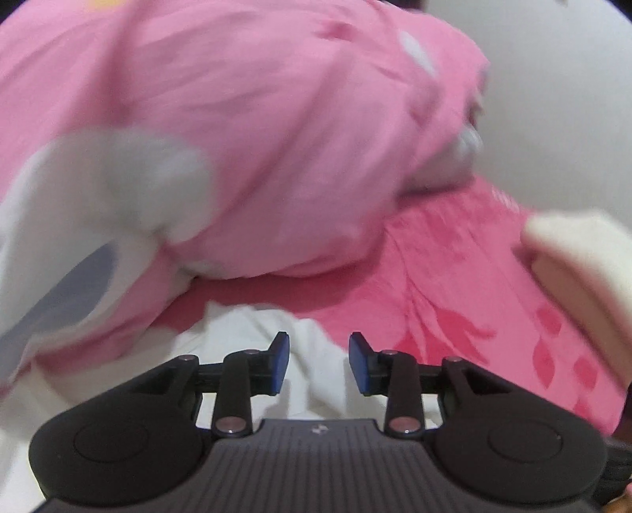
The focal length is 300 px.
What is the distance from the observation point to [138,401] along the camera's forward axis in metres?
0.061

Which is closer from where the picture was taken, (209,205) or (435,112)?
(209,205)

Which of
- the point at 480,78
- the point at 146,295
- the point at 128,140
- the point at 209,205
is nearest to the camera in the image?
the point at 128,140

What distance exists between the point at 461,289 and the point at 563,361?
159 millimetres

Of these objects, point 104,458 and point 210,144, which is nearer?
point 104,458

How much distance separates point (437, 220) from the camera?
0.410 metres

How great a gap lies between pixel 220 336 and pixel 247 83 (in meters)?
0.196

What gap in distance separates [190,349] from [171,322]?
3.5cm

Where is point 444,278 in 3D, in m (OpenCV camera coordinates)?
(0.146, 0.011, 0.320)

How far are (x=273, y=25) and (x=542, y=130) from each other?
4.429 ft

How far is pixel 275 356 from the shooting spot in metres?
0.105

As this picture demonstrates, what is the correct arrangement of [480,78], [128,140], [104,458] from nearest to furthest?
[104,458], [128,140], [480,78]

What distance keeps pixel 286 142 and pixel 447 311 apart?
22.9cm

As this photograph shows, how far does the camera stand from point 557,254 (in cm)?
29.1

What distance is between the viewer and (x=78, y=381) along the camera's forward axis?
0.173 metres

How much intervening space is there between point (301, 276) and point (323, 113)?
167 mm

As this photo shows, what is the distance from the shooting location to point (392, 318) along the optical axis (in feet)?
0.895

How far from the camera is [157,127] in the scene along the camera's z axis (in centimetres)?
11.6

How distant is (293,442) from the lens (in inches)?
2.19

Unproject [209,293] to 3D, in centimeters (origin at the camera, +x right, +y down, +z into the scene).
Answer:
(-10.4, 2.3, 27.0)

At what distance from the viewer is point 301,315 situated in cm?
26.6

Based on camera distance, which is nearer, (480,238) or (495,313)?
(495,313)

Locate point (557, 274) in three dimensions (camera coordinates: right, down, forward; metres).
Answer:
(0.323, 0.008, 0.300)
